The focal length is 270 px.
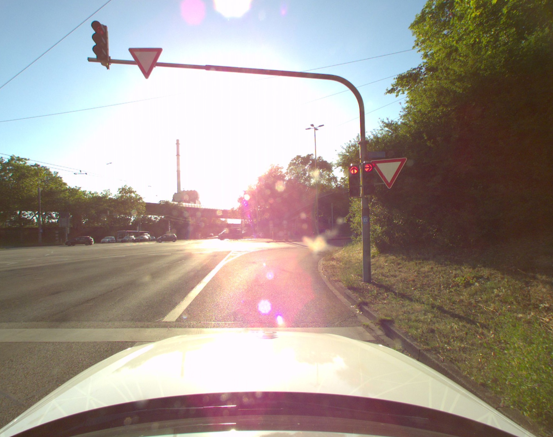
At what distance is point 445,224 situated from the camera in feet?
24.5

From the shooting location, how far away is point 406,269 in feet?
25.3

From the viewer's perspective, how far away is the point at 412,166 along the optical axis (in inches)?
342

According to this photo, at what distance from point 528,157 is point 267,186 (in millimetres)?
72111

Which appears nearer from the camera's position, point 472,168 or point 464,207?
point 472,168

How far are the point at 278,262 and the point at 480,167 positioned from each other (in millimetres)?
8070

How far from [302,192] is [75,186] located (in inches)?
2287

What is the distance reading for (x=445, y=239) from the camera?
318 inches

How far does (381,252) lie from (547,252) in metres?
5.64

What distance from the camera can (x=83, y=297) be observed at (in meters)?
5.89

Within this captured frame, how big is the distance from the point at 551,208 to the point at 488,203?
1.14m

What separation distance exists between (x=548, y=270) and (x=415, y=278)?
7.53 feet

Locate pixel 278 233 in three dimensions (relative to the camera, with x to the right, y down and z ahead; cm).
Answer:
(-3, 413, 7402)

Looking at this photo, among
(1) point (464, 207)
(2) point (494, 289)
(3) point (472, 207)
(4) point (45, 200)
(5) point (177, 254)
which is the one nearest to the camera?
(2) point (494, 289)

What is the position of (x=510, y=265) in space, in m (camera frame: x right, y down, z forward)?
(4.61, 0.94, 5.79)

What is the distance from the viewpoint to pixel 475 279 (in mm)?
5760

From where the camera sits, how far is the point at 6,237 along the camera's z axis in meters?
58.7

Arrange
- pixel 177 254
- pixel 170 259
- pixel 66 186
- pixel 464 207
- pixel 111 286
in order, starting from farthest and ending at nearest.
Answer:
pixel 66 186
pixel 177 254
pixel 170 259
pixel 464 207
pixel 111 286

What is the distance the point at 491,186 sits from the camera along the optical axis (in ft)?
23.7

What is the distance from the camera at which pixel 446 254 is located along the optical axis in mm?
7773

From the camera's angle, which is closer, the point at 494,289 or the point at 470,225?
the point at 494,289

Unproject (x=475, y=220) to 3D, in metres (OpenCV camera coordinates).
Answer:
(4.89, 0.07, 7.18)

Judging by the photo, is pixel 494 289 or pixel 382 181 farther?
pixel 382 181
